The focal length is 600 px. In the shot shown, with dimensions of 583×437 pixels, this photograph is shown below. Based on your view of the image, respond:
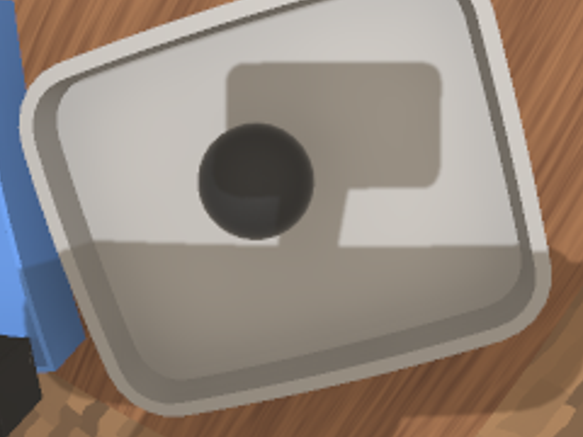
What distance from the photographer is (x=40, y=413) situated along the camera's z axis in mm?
267

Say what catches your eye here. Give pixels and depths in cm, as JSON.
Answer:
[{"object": "tray", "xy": [380, 219], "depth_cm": 22.2}, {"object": "ball", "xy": [256, 180], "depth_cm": 18.2}]

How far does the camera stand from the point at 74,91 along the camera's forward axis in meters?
0.221

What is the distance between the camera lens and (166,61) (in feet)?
0.704

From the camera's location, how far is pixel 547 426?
0.244 m

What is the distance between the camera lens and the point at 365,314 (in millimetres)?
233

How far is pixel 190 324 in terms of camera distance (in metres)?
0.241
